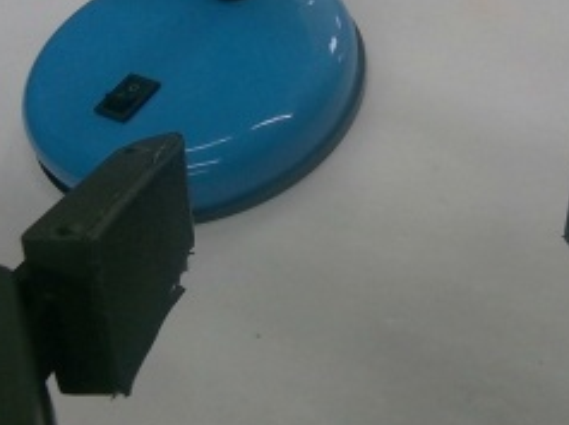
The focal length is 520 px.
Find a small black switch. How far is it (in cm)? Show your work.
Position in the image: (126, 99)
Opposite edges: (108, 116), (145, 78)
Apparent size = sqrt((145 - 108)^2 + (116 - 78)^2) = 53 px
True size ≈ 2.0 cm
Distance from the camera = focal length * true size / apparent size = 520 * 2.0 / 53 = 19.6 cm
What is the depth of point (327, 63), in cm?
19.6
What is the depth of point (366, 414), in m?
0.14
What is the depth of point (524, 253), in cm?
16.6
